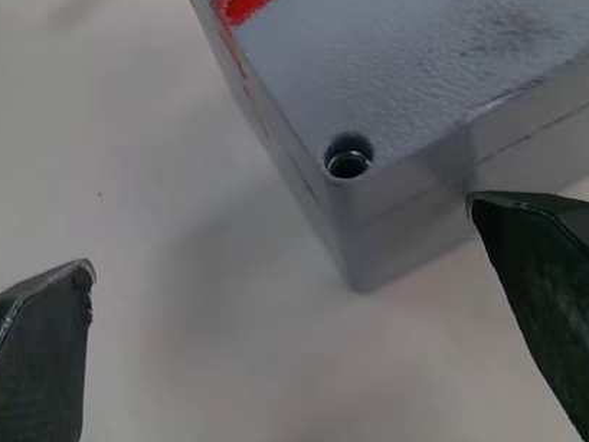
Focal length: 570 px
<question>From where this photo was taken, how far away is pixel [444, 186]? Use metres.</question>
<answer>0.097 m from the camera.</answer>
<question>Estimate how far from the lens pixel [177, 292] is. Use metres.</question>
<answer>Its depth is about 0.129 m.</answer>
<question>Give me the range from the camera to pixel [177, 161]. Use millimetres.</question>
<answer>I'd estimate 144 mm.</answer>
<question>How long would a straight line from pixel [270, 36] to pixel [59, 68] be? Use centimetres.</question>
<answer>~9.7 cm</answer>
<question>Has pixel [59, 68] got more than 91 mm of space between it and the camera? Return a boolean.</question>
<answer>True</answer>
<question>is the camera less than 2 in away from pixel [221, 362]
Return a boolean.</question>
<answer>False</answer>
